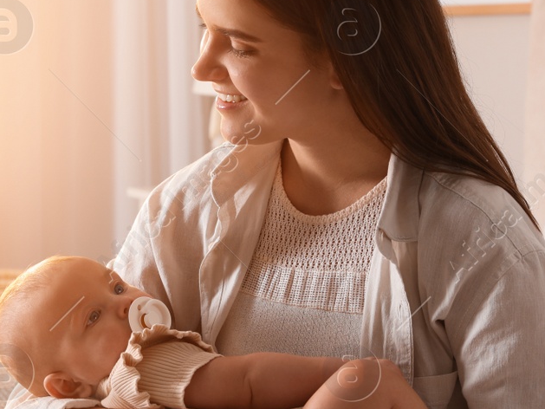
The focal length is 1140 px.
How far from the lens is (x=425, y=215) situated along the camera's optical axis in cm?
125

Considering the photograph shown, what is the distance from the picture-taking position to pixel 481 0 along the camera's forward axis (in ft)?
9.14

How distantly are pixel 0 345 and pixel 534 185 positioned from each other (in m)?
1.42

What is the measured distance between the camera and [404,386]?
1113mm

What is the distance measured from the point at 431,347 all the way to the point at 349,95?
0.29 m

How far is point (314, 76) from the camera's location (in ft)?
4.20

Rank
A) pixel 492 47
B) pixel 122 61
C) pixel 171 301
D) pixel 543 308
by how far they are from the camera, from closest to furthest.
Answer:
pixel 543 308 < pixel 171 301 < pixel 492 47 < pixel 122 61

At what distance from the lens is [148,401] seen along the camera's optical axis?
1.24 meters

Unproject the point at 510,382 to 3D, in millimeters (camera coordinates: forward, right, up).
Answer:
(1172, 239, -180)

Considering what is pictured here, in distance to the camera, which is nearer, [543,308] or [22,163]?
[543,308]

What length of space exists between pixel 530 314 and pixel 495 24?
1709mm

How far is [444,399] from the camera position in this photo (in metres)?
1.25

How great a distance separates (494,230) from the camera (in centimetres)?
122

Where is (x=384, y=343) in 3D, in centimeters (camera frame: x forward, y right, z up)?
(126, 12, -15)

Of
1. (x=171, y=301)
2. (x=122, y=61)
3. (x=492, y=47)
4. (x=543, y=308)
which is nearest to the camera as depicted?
(x=543, y=308)

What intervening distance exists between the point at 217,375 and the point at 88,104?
104 inches

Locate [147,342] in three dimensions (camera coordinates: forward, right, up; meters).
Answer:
(1.26, -0.14, -0.15)

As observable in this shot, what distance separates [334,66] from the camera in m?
1.26

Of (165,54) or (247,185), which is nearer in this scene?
(247,185)

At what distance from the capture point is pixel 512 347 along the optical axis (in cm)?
118

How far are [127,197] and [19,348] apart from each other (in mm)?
2363

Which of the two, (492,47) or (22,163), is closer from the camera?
(492,47)

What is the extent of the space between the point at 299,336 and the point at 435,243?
7.8 inches
